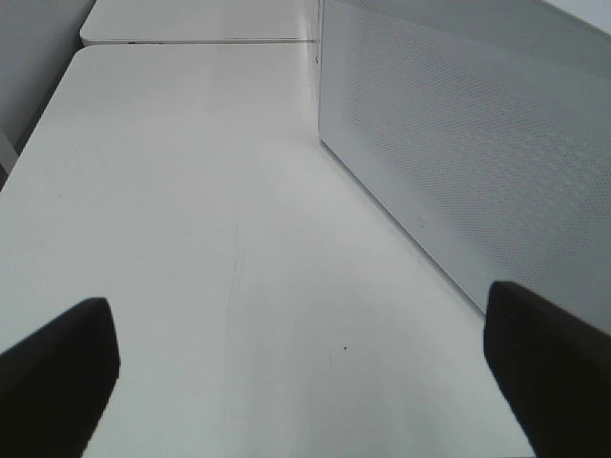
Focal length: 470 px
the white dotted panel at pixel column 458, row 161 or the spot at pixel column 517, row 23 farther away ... The white dotted panel at pixel column 458, row 161.
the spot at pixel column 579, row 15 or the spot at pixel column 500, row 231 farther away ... The spot at pixel column 500, row 231.
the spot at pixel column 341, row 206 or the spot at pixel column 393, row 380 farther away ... The spot at pixel column 341, row 206.
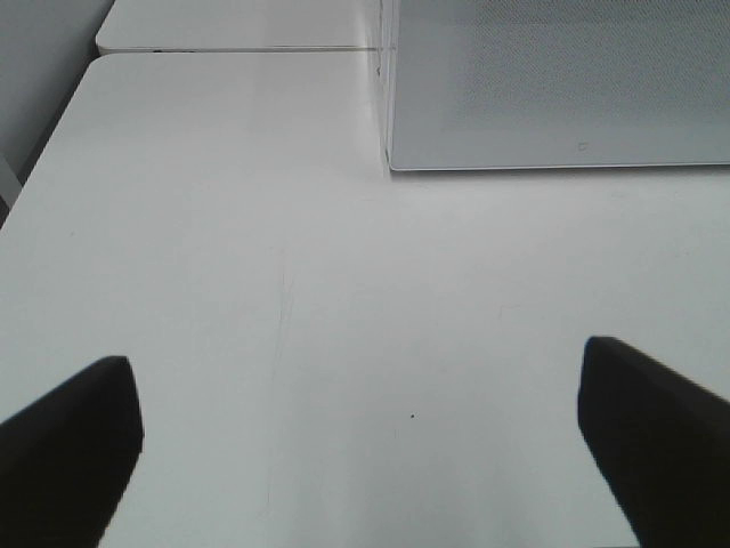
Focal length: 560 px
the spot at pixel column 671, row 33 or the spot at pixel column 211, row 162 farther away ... The spot at pixel column 211, row 162.
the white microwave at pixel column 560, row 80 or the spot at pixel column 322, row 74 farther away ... The spot at pixel column 322, row 74.
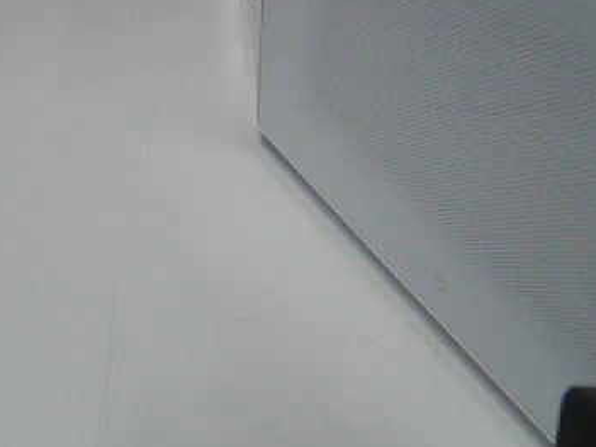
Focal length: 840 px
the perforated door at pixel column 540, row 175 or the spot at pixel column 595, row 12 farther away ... The perforated door at pixel column 540, row 175.
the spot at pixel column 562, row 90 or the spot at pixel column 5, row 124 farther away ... The spot at pixel column 5, row 124.
